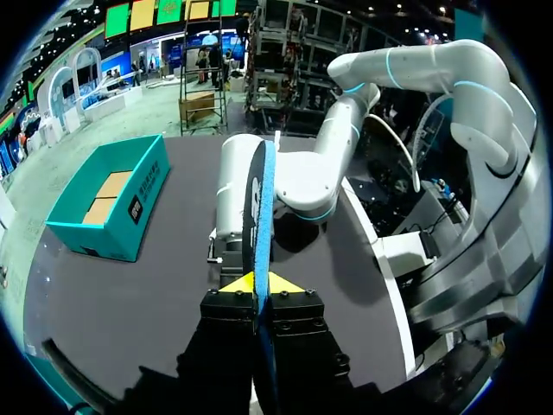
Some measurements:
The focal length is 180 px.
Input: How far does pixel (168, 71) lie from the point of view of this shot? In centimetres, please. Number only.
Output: 427.6
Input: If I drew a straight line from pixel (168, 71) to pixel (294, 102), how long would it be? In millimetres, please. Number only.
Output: 5622
